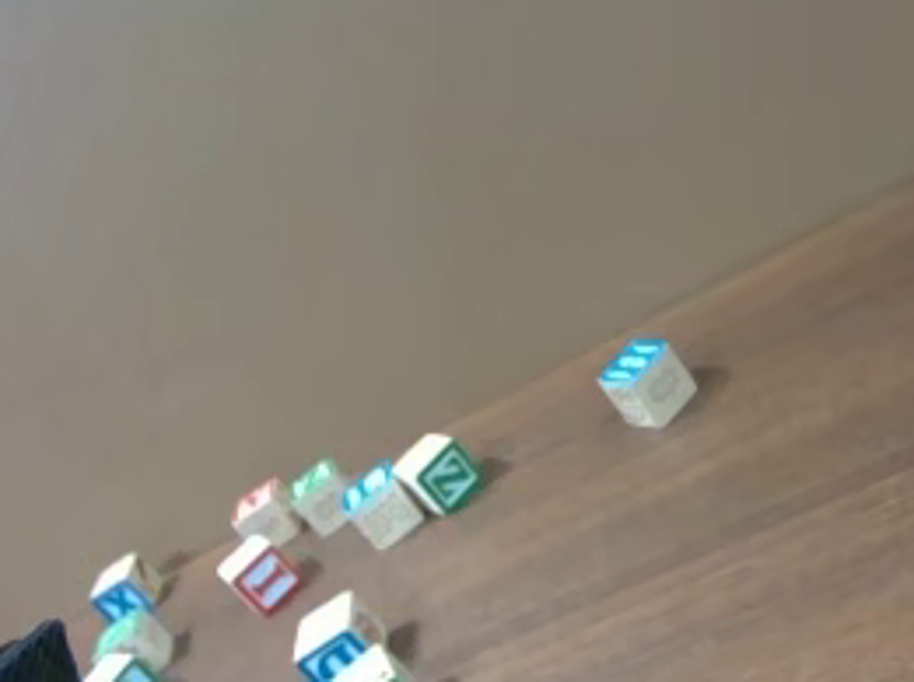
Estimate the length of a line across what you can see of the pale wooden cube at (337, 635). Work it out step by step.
Actual span ≈ 3.6 cm
Edge pixels: (299, 663), (370, 612)
Apparent span = √((370 - 299)² + (663 - 612)²) = 87 px
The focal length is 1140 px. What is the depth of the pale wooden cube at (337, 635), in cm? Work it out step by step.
Depth = focal length × actual span / apparent span = 1140 × 3.6 / 87 = 47.2 cm
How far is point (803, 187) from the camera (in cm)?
62.1
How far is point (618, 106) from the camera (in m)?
0.61
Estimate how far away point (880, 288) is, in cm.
53.3
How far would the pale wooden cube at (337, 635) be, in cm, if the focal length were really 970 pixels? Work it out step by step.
Depth = focal length × actual span / apparent span = 970 × 3.6 / 87 = 40.1 cm
